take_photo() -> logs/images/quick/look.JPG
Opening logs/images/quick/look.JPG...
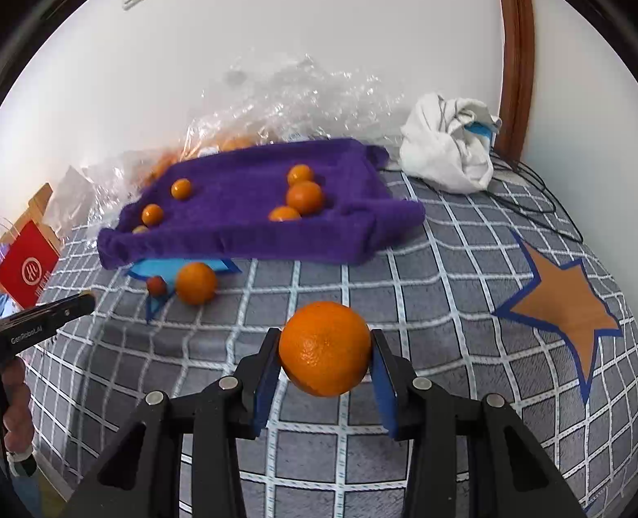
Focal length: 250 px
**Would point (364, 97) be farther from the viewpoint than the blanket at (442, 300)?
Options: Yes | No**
Yes

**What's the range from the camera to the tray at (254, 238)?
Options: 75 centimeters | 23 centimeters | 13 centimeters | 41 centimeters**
23 centimeters

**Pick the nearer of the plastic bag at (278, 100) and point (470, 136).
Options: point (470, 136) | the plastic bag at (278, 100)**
point (470, 136)

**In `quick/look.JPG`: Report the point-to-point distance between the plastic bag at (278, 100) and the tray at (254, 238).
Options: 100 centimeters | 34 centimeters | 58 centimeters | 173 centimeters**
34 centimeters

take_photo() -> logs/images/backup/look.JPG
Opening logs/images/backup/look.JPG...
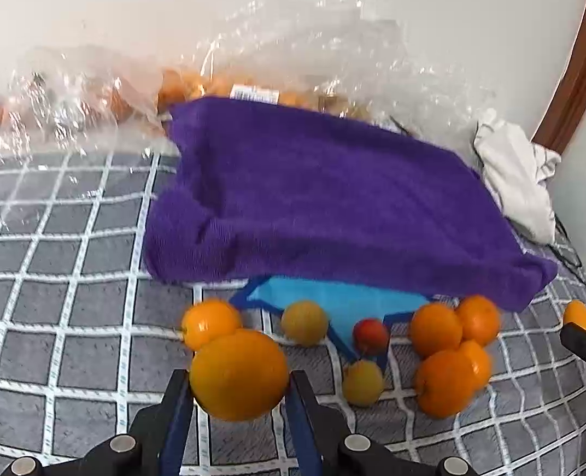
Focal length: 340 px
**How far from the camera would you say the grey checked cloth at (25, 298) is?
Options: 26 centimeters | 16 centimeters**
16 centimeters

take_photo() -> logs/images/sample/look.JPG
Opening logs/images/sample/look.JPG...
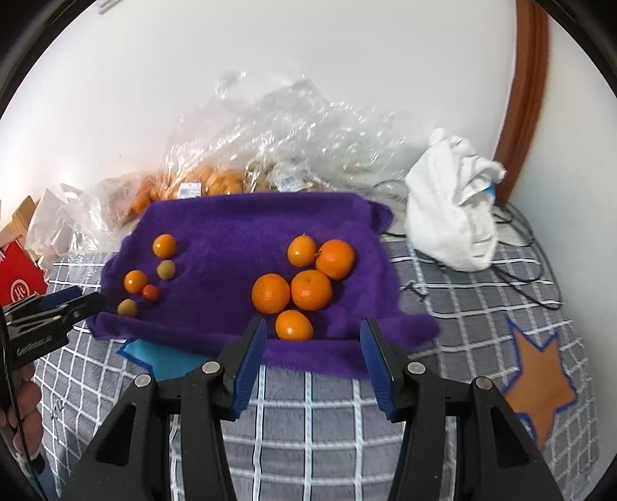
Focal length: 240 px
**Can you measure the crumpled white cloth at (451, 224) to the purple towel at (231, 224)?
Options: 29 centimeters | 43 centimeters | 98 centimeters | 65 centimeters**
29 centimeters

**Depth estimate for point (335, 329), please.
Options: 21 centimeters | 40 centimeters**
21 centimeters

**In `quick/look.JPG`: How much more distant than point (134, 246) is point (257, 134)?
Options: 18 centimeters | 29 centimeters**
18 centimeters

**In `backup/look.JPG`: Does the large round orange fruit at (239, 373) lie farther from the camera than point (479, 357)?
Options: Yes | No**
No

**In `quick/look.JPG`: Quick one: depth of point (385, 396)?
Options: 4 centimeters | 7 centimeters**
7 centimeters

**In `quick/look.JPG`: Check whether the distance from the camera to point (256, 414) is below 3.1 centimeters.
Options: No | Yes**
No

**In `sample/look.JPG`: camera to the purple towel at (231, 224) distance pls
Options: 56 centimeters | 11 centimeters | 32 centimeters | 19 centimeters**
32 centimeters

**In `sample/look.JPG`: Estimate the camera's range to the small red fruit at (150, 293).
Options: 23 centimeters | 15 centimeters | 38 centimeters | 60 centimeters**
23 centimeters

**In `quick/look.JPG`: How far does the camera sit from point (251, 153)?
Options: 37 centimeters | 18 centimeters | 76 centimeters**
37 centimeters

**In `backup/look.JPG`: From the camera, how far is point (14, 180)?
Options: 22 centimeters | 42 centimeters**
22 centimeters

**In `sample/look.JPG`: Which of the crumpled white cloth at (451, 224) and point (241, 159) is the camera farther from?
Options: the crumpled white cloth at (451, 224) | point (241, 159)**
point (241, 159)

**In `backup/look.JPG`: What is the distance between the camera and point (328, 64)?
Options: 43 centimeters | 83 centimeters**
43 centimeters

